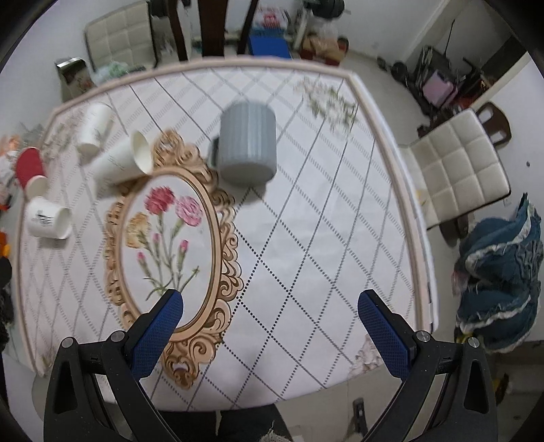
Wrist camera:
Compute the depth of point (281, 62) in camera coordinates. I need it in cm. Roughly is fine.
Approximately 40 centimetres

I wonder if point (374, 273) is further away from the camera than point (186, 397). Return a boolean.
True

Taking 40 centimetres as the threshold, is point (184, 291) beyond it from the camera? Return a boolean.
False

